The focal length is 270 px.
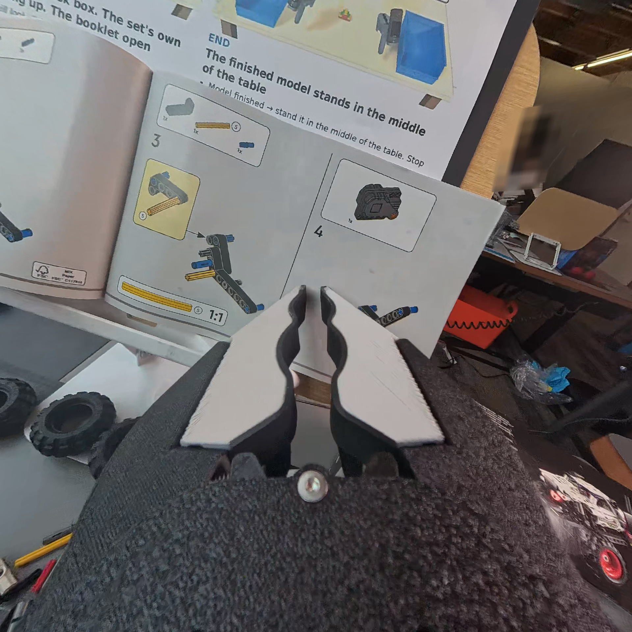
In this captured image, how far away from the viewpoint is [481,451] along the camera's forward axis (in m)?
0.062

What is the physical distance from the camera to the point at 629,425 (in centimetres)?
147.1

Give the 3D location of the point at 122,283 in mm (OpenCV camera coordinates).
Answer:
(-114, -19, 156)

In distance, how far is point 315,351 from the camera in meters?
0.157

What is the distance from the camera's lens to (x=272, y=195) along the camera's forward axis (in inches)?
5.75

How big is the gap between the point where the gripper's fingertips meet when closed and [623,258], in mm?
5353

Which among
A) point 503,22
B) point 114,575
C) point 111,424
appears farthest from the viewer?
point 111,424

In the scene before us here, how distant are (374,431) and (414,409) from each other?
1.3cm

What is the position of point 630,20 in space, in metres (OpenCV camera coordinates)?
(3.375, -3.167, 2.845)

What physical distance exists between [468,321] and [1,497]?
1931 mm

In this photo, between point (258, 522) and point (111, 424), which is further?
point (111, 424)

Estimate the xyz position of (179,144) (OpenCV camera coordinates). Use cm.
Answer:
(-7.3, -9.2, 14.1)

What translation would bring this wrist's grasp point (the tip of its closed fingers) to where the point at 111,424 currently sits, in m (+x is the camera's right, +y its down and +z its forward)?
(-0.187, 0.114, 0.090)

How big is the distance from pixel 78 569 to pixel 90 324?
0.141 meters

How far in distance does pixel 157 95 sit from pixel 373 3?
0.116 metres

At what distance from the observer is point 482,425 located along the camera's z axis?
2.64 inches

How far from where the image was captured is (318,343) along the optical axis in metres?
0.156

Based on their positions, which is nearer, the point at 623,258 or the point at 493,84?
the point at 493,84

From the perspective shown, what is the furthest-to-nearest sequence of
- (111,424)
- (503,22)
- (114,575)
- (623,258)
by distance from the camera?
(623,258) → (111,424) → (503,22) → (114,575)

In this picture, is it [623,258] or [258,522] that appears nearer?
[258,522]

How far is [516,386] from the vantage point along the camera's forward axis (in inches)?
64.44

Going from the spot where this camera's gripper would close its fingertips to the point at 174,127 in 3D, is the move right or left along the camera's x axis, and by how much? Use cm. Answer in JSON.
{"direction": "left", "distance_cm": 7.5}

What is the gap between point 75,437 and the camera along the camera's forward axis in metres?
0.221

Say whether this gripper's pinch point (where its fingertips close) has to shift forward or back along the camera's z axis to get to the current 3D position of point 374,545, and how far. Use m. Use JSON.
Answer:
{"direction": "back", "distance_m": 0.108}

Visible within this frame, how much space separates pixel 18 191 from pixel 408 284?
20.9cm

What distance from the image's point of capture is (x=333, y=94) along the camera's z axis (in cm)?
13.7

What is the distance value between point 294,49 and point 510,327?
99.62 inches
